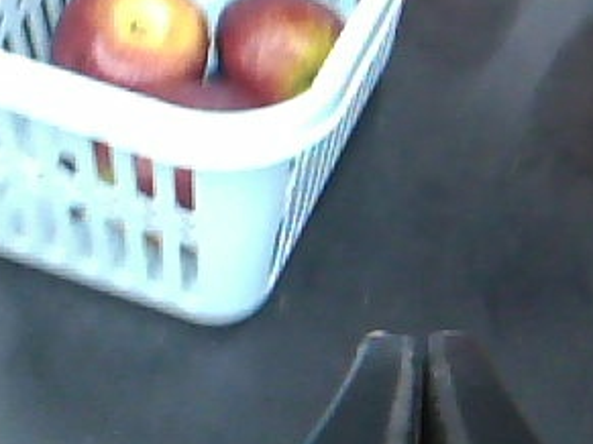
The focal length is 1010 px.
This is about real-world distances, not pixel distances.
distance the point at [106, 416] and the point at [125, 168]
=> 0.116 meters
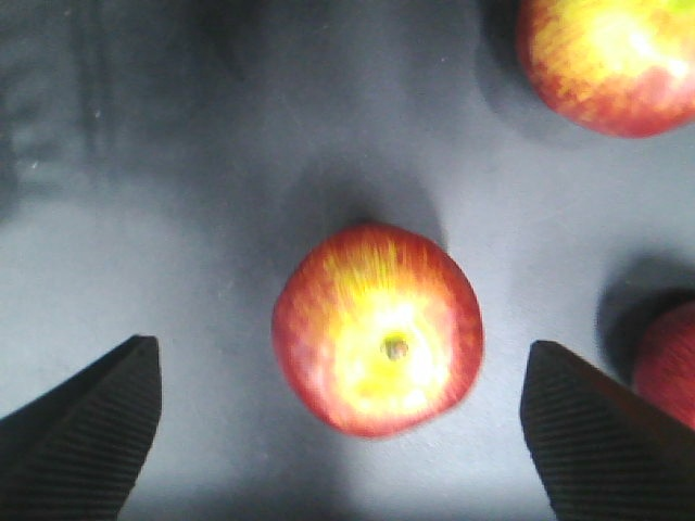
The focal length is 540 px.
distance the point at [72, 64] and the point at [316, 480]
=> 0.229 meters
